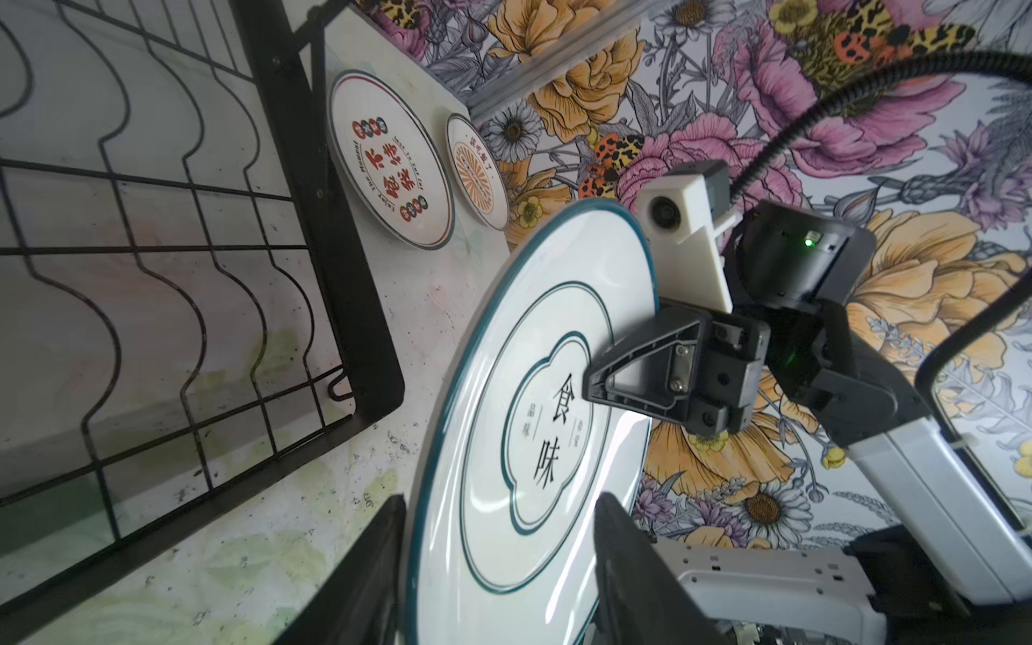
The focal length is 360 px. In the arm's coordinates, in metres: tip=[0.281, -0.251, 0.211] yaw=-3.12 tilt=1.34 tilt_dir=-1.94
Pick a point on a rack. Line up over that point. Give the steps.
Rack: pixel (167, 280)
Spot straight below the gripper: (442, 527)
Error right in the picture ~ -0.058 m
Error up in the picture ~ 0.122 m
Picture right, in the arm's axes = (cos(yaw), sin(yaw)) = (cos(-3.12), sin(-3.12)) = (-1.000, -0.022)
Picture up, in the arm's axes = (-sin(yaw), cos(yaw)) = (0.022, -1.000)
Move = error right * picture right + error up * picture up = -0.058 * (-1.000, -0.022) + 0.122 * (0.022, -1.000) = (0.061, -0.121) m
Goal = tip + move = (0.281, -0.251) + (0.061, -0.121) = (0.342, -0.372) m
Distance to move = sqrt(0.061**2 + (-0.121)**2) = 0.136 m
Already lined up (within 0.02 m)? 0.136 >= 0.02, so no
